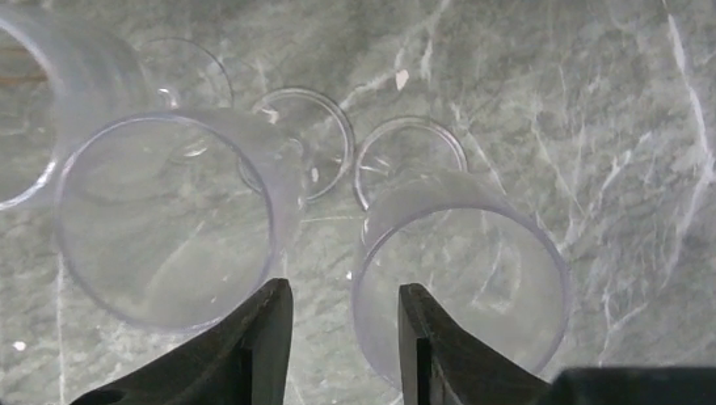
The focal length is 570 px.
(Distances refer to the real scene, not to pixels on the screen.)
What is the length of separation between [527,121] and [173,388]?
0.961 ft

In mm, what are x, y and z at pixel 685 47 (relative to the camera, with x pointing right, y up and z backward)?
(186, 88, -322)

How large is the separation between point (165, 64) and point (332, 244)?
0.143 m

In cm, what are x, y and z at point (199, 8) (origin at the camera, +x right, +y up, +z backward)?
(-8.9, 10.9, -32.5)

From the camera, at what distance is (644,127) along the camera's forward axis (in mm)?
331

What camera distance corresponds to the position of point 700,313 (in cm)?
35.2

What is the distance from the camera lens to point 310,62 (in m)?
0.329

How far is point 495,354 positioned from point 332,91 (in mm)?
258

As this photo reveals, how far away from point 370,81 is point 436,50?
41 mm

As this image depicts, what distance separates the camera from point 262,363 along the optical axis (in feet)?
0.351

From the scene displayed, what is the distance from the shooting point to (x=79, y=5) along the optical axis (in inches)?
12.85

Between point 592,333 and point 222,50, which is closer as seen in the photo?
point 222,50

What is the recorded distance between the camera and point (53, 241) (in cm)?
35.5

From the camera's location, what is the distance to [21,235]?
35.4cm

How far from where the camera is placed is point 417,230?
13.90 inches

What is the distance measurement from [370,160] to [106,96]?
0.179m

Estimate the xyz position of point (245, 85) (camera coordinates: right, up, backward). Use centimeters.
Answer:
(-6.5, 6.7, -33.2)

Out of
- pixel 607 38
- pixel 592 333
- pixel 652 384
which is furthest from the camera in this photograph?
pixel 592 333

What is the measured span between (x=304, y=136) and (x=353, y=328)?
124 mm

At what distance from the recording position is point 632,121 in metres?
0.330

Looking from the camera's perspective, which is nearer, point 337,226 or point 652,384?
point 652,384

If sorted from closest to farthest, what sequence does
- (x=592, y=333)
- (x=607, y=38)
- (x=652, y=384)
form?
(x=652, y=384)
(x=607, y=38)
(x=592, y=333)

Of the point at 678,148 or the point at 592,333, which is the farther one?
the point at 592,333
